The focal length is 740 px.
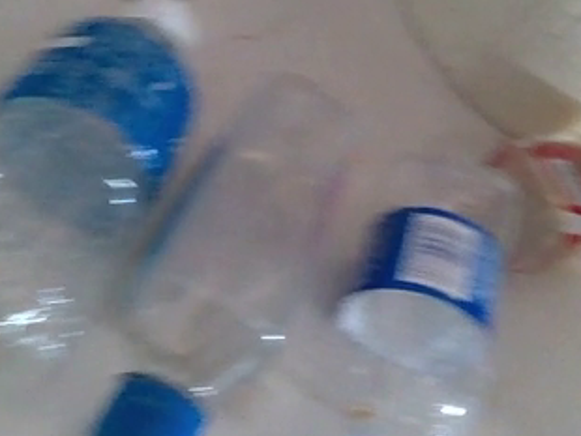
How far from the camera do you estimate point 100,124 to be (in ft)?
0.76

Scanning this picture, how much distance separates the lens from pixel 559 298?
383 mm

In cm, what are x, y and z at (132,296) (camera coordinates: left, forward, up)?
(5.7, 27.1, -2.8)

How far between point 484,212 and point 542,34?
138 millimetres

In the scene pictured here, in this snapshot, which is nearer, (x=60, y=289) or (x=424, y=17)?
(x=60, y=289)

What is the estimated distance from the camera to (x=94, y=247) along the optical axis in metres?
0.22

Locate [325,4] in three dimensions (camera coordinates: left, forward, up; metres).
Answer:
(-0.020, 0.418, 0.124)

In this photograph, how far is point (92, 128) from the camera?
0.23 metres

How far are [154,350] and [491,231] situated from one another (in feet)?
0.46

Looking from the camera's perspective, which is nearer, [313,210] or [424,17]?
[313,210]

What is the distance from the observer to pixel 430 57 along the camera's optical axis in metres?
0.44

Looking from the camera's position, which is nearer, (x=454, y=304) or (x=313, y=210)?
(x=454, y=304)

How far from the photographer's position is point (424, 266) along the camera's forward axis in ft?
0.91

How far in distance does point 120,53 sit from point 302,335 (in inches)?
5.20

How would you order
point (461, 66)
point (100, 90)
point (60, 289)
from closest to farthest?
1. point (60, 289)
2. point (100, 90)
3. point (461, 66)

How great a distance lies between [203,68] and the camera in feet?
1.14

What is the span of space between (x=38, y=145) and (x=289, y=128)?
119 mm

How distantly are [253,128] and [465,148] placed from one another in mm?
154

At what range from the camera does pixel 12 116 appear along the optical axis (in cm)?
23.0

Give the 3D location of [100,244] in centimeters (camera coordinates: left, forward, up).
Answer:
(5.7, 22.4, -0.8)

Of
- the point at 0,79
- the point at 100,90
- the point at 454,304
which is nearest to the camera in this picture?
the point at 100,90

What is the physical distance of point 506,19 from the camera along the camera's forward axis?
0.39m

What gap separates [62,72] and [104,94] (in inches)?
0.64
